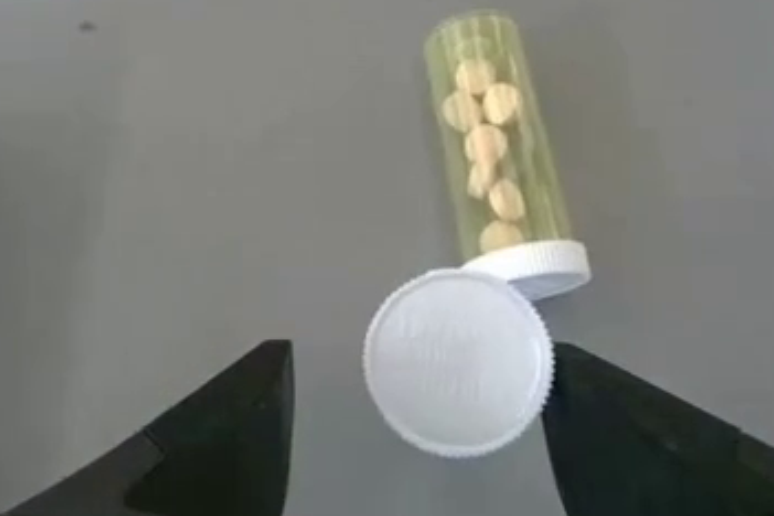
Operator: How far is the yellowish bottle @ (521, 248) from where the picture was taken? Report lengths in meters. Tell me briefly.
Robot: Relative to the camera, the yellowish bottle @ (521, 248) sits at a depth of 0.142 m.
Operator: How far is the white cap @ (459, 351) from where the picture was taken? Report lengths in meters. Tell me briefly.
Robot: Relative to the camera, the white cap @ (459, 351) sits at a depth of 0.096 m.
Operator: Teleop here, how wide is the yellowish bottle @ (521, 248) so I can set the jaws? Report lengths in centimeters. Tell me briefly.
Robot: The true width of the yellowish bottle @ (521, 248) is 2.3 cm.
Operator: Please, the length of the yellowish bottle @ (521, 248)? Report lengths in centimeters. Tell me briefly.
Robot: At full length, the yellowish bottle @ (521, 248) measures close to 6.8 cm.
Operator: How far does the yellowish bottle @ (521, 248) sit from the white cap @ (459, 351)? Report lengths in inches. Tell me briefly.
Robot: The straight-line distance between the white cap @ (459, 351) and the yellowish bottle @ (521, 248) is 2.0 in.
